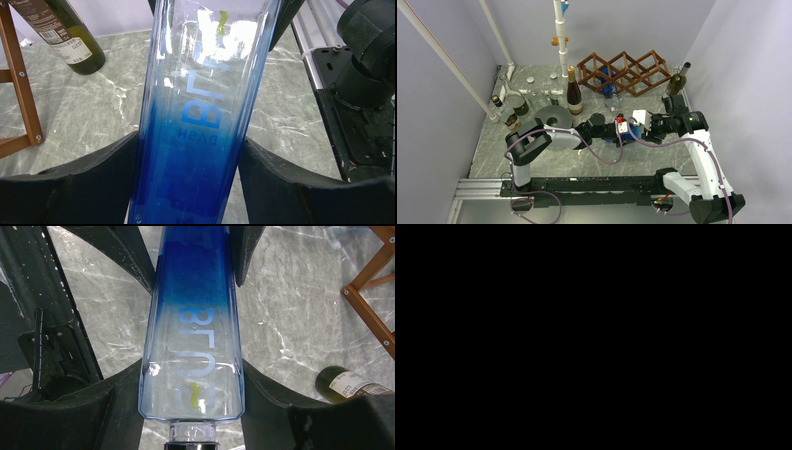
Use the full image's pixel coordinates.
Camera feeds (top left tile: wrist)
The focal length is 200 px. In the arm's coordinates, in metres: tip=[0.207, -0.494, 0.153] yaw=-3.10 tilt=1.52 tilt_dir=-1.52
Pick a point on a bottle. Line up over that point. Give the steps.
Bottle: pixel (200, 117)
Going straight down, the gripper lands at: (189, 137)
Error right in the picture ~ 0.017 m
Error up in the picture ~ -0.016 m (measured parallel to the ground, though from here the point appears above the landing spot)
Picture right, in the arm's axes = (cos(yaw), sin(yaw)) = (cos(-3.10), sin(-3.10)) = (-0.999, -0.042)
Picture up, in the arm's axes = (-sin(yaw), cos(yaw)) = (0.042, -0.999)
Move = error right * picture right + error up * picture up = 0.017 * (-0.999, -0.042) + (-0.016) * (0.042, -0.999) = (-0.018, 0.015) m
New position = tip + move = (0.207, -0.494) + (-0.018, 0.015) = (0.189, -0.479) m
Distance to move = sqrt((-0.018)**2 + 0.015**2) = 0.023 m
Lined up before moving (within 0.02 m)? 0.023 >= 0.02, so no
